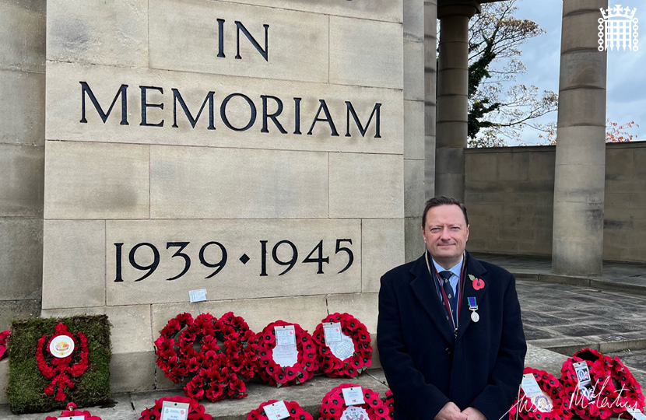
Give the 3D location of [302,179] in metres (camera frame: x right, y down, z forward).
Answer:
(-0.19, -0.29, 5.54)

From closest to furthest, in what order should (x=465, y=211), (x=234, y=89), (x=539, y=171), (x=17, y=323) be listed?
(x=465, y=211)
(x=17, y=323)
(x=234, y=89)
(x=539, y=171)

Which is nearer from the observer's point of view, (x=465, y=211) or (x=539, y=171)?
(x=465, y=211)

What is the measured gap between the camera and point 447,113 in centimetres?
1889

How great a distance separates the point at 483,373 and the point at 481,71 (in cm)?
2677

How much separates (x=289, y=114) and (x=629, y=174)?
12954mm

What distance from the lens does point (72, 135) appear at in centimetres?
481

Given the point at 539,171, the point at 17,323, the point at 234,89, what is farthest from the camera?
the point at 539,171

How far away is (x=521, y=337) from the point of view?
3.05 metres

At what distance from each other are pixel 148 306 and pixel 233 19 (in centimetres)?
264

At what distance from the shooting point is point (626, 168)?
50.7 ft

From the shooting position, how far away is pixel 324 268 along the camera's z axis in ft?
18.5

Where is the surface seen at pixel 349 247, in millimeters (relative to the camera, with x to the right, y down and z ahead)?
(251, 364, 5711)

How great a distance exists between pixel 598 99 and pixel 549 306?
510 centimetres

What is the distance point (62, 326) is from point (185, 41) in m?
2.56

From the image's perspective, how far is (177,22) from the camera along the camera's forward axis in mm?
5117

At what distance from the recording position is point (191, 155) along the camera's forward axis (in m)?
5.16

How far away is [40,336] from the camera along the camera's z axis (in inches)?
176

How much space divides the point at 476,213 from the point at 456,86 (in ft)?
13.4

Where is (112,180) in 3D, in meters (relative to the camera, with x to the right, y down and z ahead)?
(-1.75, -0.25, 4.93)

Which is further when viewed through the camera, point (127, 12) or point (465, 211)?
point (127, 12)

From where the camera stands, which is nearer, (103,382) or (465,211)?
(465,211)

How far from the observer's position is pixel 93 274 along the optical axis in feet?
16.1
